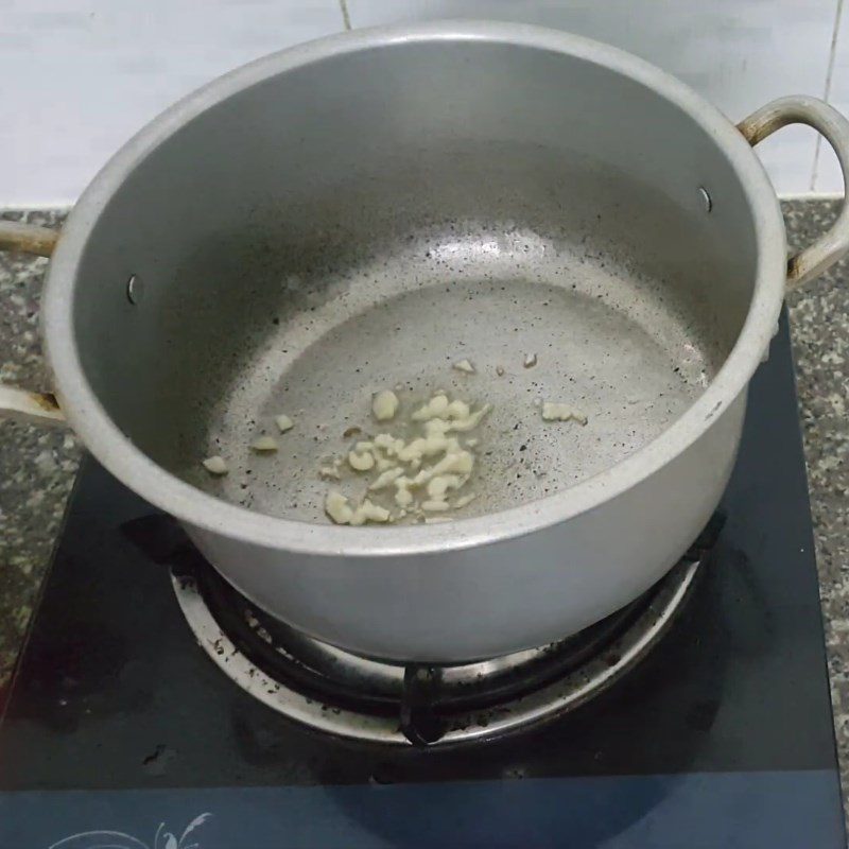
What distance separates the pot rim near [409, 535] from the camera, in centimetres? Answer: 46.0
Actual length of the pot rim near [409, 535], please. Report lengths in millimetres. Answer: 235
